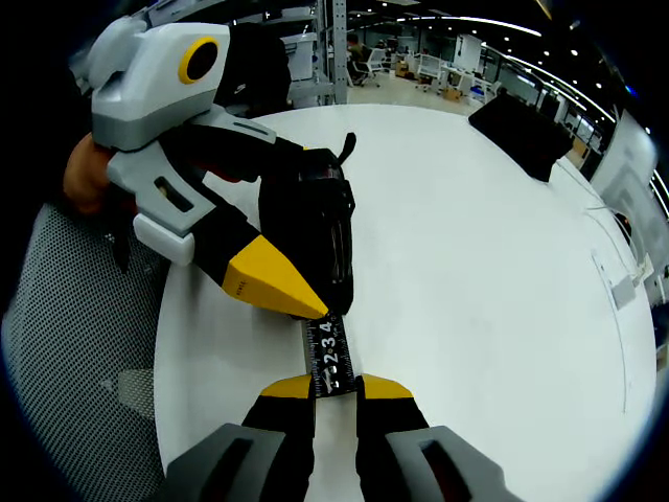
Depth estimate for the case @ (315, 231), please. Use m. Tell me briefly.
0.100 meters.
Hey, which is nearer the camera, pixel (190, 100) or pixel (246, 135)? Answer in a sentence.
It looks like pixel (190, 100) is nearer.
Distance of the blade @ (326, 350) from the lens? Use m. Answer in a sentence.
Its depth is about 0.121 meters.
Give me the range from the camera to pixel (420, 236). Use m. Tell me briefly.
0.182 meters, roughly.
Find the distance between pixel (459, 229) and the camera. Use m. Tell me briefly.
Depth: 0.188 meters.
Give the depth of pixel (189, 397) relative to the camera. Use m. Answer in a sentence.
It's 0.111 meters away.
